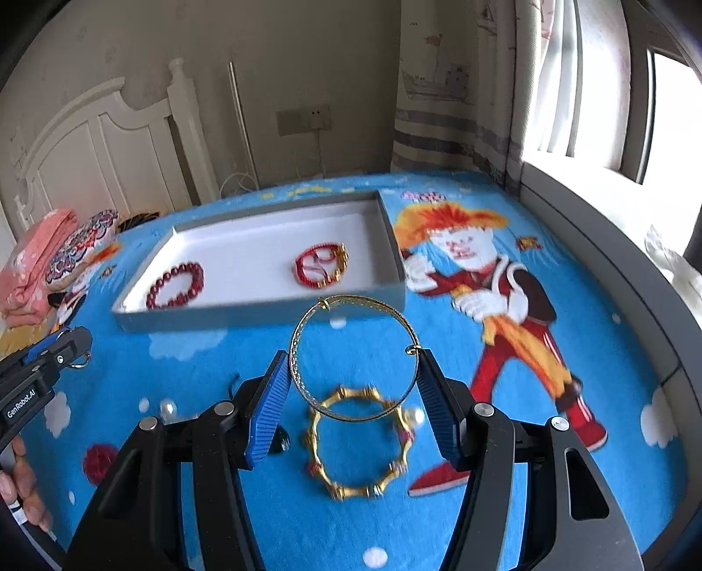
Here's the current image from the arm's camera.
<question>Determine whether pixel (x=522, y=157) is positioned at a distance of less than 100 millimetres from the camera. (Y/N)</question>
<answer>N</answer>
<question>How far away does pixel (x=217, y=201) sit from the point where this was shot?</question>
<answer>422 millimetres</answer>
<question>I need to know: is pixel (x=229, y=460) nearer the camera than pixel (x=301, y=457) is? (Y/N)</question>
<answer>Y</answer>
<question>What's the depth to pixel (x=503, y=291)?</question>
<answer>218 millimetres</answer>
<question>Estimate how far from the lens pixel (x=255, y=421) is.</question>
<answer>67 millimetres</answer>
